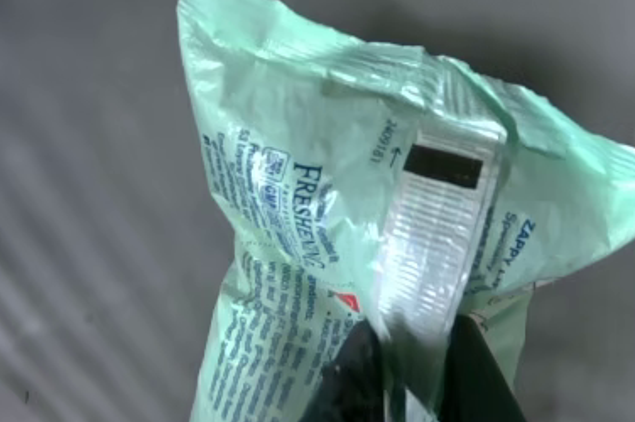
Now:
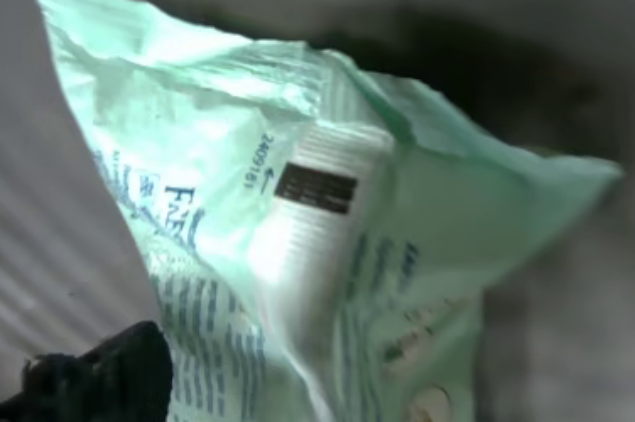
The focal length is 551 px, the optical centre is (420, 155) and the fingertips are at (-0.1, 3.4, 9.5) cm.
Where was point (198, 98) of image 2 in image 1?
[323, 88]
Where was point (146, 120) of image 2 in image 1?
[273, 104]
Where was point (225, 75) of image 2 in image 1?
[347, 69]
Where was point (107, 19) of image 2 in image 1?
[241, 11]
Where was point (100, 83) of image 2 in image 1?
[228, 69]
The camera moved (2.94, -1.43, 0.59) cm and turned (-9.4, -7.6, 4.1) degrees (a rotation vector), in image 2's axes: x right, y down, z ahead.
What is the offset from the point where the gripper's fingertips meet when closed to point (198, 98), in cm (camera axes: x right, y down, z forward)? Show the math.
In image 1: (323, 88)
Lens distortion: small
Without the rotation = (323, 88) rotated by (9.4, 7.6, -4.1) degrees = (387, 0)
Disparity in x = 387 - 198 = 189 px
Pixels from centre = 387 - 420 = -33 px
Depth = (focal length * move right - pixels from centre * move ahead) / disparity = (551 * 2.94 - (-33) * 0.59) / 189 = (1619.94 - (-19.47)) / 189 = 1639.41 / 189 = 8.7 cm
Right of the camera = (x - centre x) * depth / focal length = (198 - 420) * 8.7 / 551 = -3.5 cm
Down from the camera = (y - centre y) * depth / focal length = (98 - 155) * 8.7 / 551 = -0.9 cm
From the fingertips = (right, down, depth) - fingertips = (-3.5, -0.9, 8.7) - (-0.1, 3.4, 9.5) = (-3.4, -4.3, -0.8) cm
Is that point where the fingertips would close? no
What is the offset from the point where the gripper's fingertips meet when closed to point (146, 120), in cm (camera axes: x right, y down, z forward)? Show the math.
In image 1: (273, 104)
Lens distortion: small
Without the rotation = (273, 104) rotated by (9.4, 7.6, -4.1) degrees = (340, 21)
Disparity in x = 340 - 146 = 194 px
Pixels from centre = 340 - 420 = -80 px
Depth = (focal length * move right - pixels from centre * move ahead) / disparity = (551 * 2.94 - (-80) * 0.59) / 194 = (1619.94 - (-47.2)) / 194 = 1667.14 / 194 = 8.6 cm
Right of the camera = (x - centre x) * depth / focal length = (146 - 420) * 8.6 / 551 = -4.3 cm
Down from the camera = (y - centre y) * depth / focal length = (120 - 155) * 8.6 / 551 = -0.5 cm
From the fingertips = (right, down, depth) - fingertips = (-4.3, -0.5, 8.6) - (-0.1, 3.4, 9.5) = (-4.2, -3.9, -0.9) cm
Is that point where the fingertips would close? no
